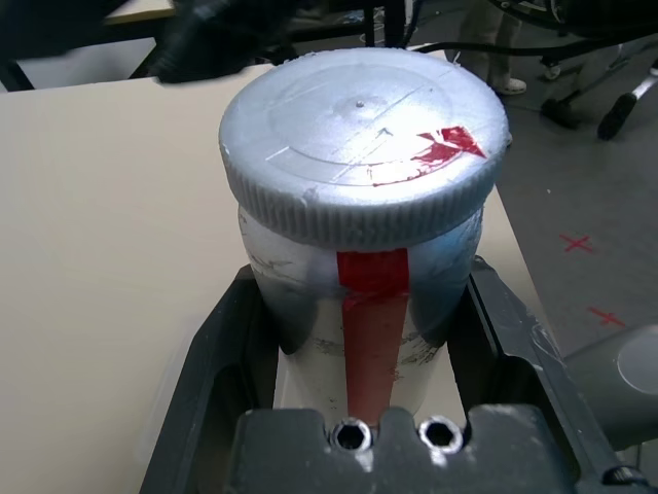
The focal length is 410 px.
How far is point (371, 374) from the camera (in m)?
0.097
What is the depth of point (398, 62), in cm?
8.8
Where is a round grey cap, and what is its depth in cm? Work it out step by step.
Location: (364, 149)
Edges: (221, 149), (504, 149)
Apparent size = 504 − 221 = 283 px
Physical size ≈ 5.0 cm
Depth = focal length × physical size / apparent size = 410 × 5.0 / 283 = 7.2 cm
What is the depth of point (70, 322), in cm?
33.3
